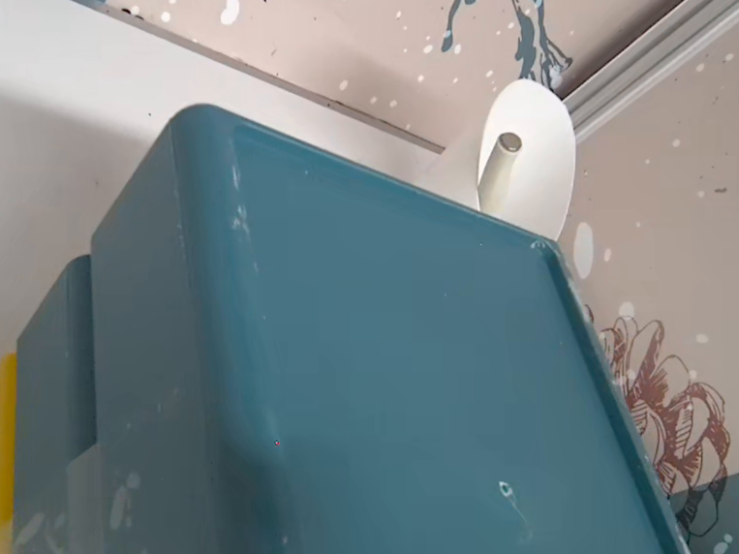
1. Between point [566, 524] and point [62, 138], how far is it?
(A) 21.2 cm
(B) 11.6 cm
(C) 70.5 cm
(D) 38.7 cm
D
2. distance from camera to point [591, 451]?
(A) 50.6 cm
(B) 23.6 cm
B
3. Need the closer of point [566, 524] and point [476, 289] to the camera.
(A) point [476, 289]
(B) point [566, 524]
B
